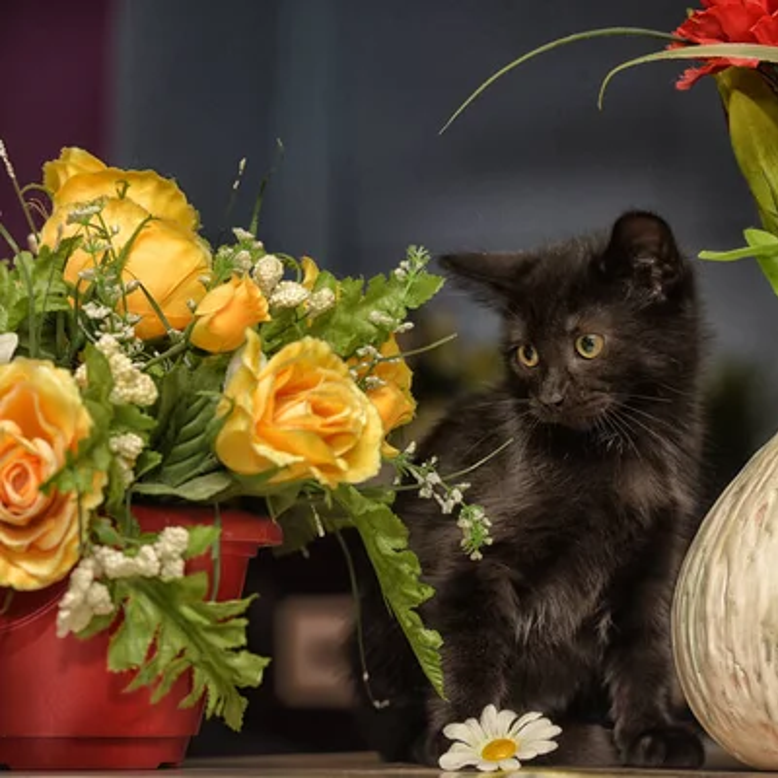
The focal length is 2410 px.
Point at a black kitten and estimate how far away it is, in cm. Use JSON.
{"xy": [561, 508], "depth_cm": 99.0}
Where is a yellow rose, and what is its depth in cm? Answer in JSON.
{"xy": [298, 417], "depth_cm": 84.9}
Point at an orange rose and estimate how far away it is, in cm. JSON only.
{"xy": [137, 224], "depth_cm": 90.1}
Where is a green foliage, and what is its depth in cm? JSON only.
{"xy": [395, 574], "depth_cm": 89.9}
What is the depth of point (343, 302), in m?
0.922
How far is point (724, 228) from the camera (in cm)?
104.4
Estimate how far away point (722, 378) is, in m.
1.031
